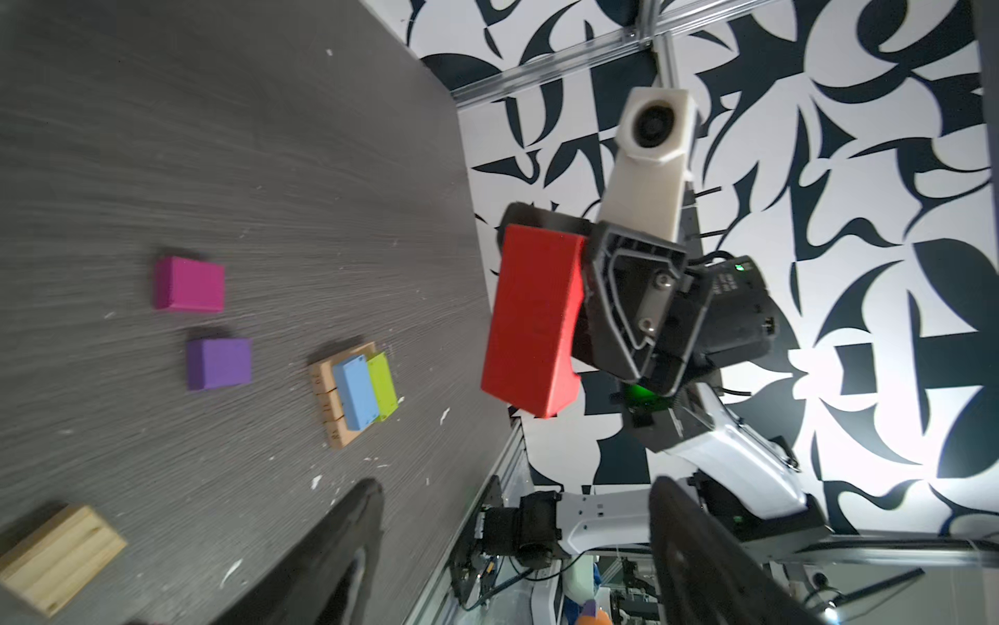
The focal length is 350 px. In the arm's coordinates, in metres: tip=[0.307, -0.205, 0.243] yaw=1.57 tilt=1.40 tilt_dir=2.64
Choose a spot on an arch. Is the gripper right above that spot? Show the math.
Arch: pixel (532, 324)
Spot straight below the gripper: (17, 525)
Offset right in the image ≈ 0.003 m
Offset up in the image ≈ 0.051 m
Image right, in the arm's axes = (cos(yaw), sin(yaw)) = (cos(1.57), sin(1.57)) = (0.001, 1.000)
Image up, in the arm's axes = (-sin(yaw), cos(yaw)) = (-1.000, 0.001)
Move = offset right * image right + offset up * image up = 0.003 * (0.001, 1.000) + 0.051 * (-1.000, 0.001) = (-0.051, 0.003) m
Target = tip + move = (0.307, -0.205) + (-0.051, 0.003) = (0.256, -0.202) m
Length of the move = sqrt((-0.051)^2 + 0.003^2) = 0.051 m
Lined up (within 0.02 m)? 0.051 >= 0.02, so no
